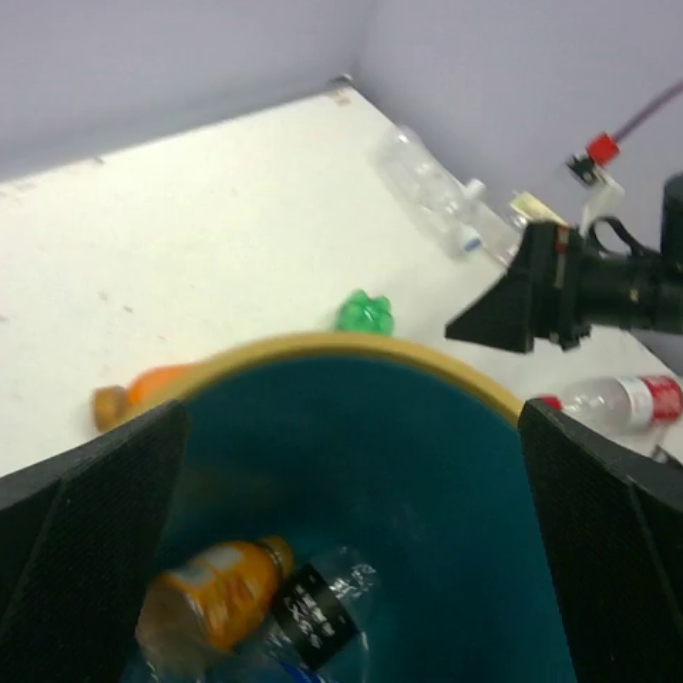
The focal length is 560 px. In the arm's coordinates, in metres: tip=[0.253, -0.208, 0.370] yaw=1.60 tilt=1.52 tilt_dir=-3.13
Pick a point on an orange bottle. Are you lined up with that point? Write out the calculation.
Orange bottle: at (205, 589)
Going straight down, the gripper lands at: (229, 644)
Error right in the image ≈ -0.021 m
Error up in the image ≈ 0.028 m
Image right, in the arm's axes = (cos(yaw), sin(yaw)) = (cos(1.60), sin(1.60)) = (-0.029, 1.000)
Image up, in the arm's axes = (-sin(yaw), cos(yaw)) = (-1.000, -0.029)
Move = error right × image right + error up × image up = -0.021 × (-0.029, 1.000) + 0.028 × (-1.000, -0.029) = (-0.027, -0.022) m
Target = tip + move = (0.253, -0.208) + (-0.027, -0.022) = (0.226, -0.230) m
Length of the move = √((-0.027)² + (-0.022)²) = 0.035 m
Lined up (within 0.02 m)? 0.035 ≥ 0.02, so no
